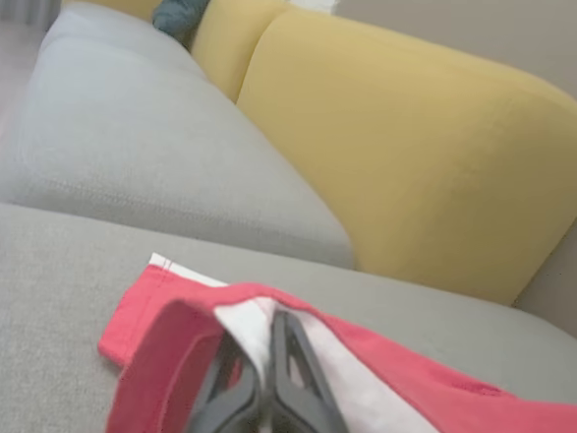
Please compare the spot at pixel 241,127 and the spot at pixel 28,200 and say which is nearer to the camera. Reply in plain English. Pretty sure it's the spot at pixel 28,200.
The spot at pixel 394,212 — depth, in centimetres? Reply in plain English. 83.7 centimeters from the camera.
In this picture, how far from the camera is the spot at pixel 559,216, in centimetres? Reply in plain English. Close to 83.3 centimeters.
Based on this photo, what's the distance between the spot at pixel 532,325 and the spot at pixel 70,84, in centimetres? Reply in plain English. ~91.3 centimeters
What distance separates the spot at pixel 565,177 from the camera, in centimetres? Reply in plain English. I'd estimate 79.7 centimeters.
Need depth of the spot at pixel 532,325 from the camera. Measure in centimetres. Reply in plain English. Maybe 68.1 centimeters.
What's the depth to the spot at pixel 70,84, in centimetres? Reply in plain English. The spot at pixel 70,84 sits about 95.0 centimeters away.
